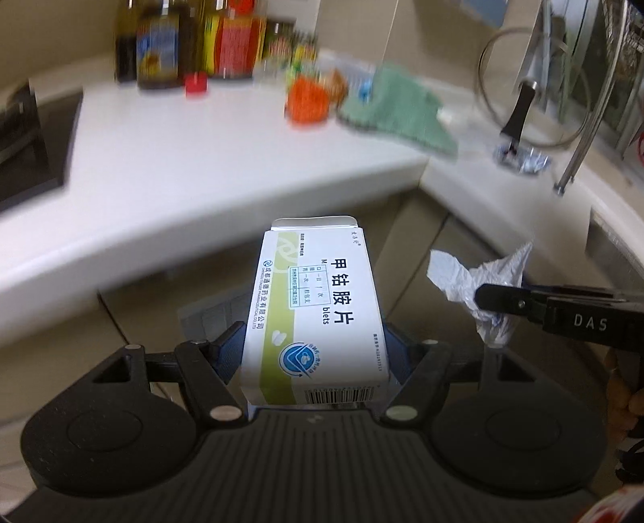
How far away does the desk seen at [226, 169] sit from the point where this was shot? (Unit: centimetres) 24.2 cm or so.
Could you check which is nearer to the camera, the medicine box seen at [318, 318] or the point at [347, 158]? The medicine box seen at [318, 318] is in front.
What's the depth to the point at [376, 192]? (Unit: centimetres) 31.9 cm, roughly.
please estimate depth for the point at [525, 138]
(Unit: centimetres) The depth is 65.2 cm.
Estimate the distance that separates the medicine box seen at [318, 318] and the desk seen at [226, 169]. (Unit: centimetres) approx 16.1 cm
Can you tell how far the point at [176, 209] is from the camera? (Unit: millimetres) 196 mm or so.
